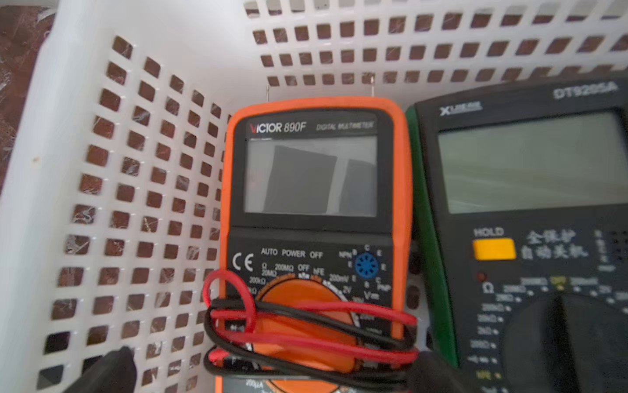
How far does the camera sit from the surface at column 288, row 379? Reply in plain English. Around 0.115 meters.
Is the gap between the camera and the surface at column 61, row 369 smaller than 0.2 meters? Yes
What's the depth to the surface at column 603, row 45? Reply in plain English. Somewhere near 0.148 meters.
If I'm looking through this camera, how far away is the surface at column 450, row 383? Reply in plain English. Maybe 0.085 meters.
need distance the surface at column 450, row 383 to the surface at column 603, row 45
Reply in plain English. About 0.153 meters apart.
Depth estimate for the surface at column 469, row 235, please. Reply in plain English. The camera is 0.129 meters from the surface at column 469, row 235.
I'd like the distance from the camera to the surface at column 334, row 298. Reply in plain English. Estimated at 0.118 meters.
